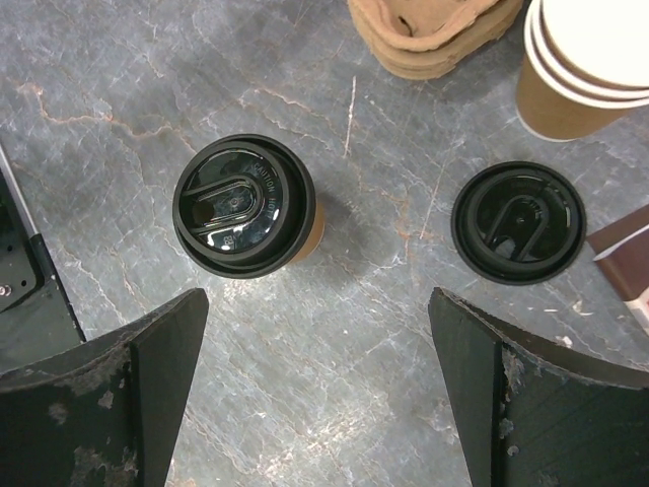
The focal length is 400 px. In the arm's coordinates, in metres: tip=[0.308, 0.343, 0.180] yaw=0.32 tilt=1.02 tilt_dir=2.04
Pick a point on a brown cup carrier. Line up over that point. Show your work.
Brown cup carrier: at (407, 46)
Going straight down, the gripper lands at: (367, 299)
Gap right in the image ≈ 0.037 m
Gap up in the image ≈ 0.152 m
Image right, in the arm's axes = (cos(yaw), sin(yaw)) = (cos(0.32), sin(0.32)) = (0.949, 0.315)
Image up, in the arm's axes = (-sin(yaw), cos(yaw)) = (-0.315, 0.949)
Move = gap right × image right + gap up × image up = 0.037 × (0.949, 0.315) + 0.152 × (-0.315, 0.949) = (-0.013, 0.156) m
Target = tip + move = (0.308, 0.343) + (-0.013, 0.156) = (0.295, 0.499) m
Distance to move = √((-0.013)² + 0.156²) = 0.157 m
Lined up before the move (within 0.02 m)? 0.157 ≥ 0.02, so no
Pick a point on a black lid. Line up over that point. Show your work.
Black lid: at (519, 213)
Going straight down, the gripper lands at: (367, 299)
Gap right in the image ≈ 0.108 m
Gap up in the image ≈ 0.057 m
Image right, in the arm's axes = (cos(yaw), sin(yaw)) = (cos(0.32), sin(0.32)) = (0.949, 0.315)
Image up, in the arm's axes = (-sin(yaw), cos(yaw)) = (-0.315, 0.949)
Move = gap right × image right + gap up × image up = 0.108 × (0.949, 0.315) + 0.057 × (-0.315, 0.949) = (0.085, 0.088) m
Target = tip + move = (0.308, 0.343) + (0.085, 0.088) = (0.393, 0.431) m
Distance to move = √(0.085² + 0.088²) = 0.122 m
Lined up before the move (within 0.02 m)? 0.122 ≥ 0.02, so no
